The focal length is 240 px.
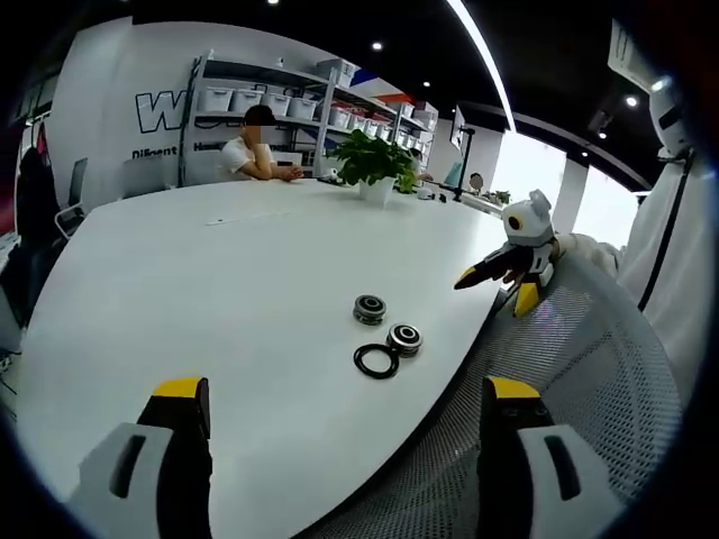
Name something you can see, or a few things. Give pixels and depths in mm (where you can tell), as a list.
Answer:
- wheels [371, 309]: 299 mm
- ring [375, 361]

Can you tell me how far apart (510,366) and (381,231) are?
498mm

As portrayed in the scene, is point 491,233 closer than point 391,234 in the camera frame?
No

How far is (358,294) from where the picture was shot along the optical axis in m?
0.357

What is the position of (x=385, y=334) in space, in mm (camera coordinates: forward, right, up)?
(290, 39, -75)

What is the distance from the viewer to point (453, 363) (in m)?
0.258

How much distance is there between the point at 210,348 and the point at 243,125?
1.331 m

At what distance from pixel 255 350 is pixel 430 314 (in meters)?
0.248

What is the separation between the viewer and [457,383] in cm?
24.8

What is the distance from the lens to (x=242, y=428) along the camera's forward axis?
0.149 metres

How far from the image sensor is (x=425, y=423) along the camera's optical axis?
20.1 cm

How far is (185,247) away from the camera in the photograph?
15.19 inches

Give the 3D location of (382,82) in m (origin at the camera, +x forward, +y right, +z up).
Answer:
(3.241, 0.507, 3.470)

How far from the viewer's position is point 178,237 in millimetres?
415

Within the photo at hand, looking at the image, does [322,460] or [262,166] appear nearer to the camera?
[322,460]

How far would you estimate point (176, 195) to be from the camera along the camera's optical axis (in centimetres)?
72.2

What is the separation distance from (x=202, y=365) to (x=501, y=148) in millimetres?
6226

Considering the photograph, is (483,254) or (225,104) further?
(225,104)
